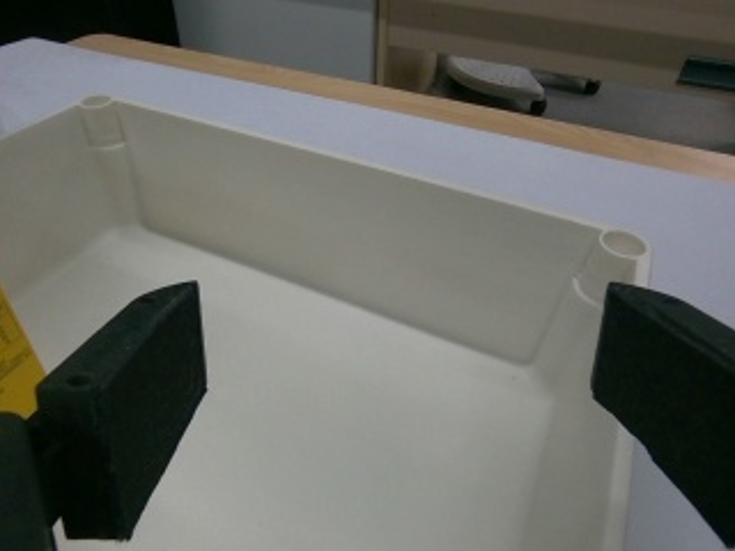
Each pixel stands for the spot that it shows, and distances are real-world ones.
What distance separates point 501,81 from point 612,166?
153.5cm

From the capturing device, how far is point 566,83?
2.002 m

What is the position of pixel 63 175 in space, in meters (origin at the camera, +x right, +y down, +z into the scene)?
(-0.167, -0.055, 0.268)

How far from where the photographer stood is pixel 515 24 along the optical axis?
1298mm

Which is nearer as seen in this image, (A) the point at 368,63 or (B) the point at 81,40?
(B) the point at 81,40

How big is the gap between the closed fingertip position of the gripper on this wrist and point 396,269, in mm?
136

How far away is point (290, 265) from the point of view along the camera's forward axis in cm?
27.6

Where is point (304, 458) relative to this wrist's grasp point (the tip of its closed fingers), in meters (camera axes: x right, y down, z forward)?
(-0.032, 0.068, 0.091)

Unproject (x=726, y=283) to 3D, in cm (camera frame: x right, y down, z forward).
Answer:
(20.8, 0.5, 29.2)

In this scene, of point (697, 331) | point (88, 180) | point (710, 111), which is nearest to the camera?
point (697, 331)

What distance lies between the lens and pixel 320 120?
43.5 centimetres

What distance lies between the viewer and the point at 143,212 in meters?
0.308

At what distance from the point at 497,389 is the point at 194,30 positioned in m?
1.754

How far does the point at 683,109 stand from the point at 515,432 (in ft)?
6.978

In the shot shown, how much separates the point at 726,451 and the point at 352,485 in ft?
0.485

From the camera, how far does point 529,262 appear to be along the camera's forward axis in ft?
0.709

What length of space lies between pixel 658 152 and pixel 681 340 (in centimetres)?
43.8

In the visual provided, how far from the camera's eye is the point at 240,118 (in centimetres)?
43.5

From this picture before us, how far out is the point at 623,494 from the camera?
0.117 meters

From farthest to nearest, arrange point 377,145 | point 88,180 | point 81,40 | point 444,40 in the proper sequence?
point 444,40 > point 81,40 > point 377,145 > point 88,180

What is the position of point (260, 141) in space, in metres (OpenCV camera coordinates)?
(-0.053, -0.066, 0.244)

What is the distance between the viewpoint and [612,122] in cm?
178.4

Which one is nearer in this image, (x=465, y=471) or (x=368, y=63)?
(x=465, y=471)

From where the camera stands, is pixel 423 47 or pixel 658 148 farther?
pixel 423 47

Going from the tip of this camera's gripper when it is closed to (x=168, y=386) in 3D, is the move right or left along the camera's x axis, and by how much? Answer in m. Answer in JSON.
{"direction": "left", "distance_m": 0.037}

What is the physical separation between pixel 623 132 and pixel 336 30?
40.82 inches

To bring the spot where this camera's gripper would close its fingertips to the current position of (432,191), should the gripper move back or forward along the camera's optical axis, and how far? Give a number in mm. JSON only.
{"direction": "forward", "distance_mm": 106}
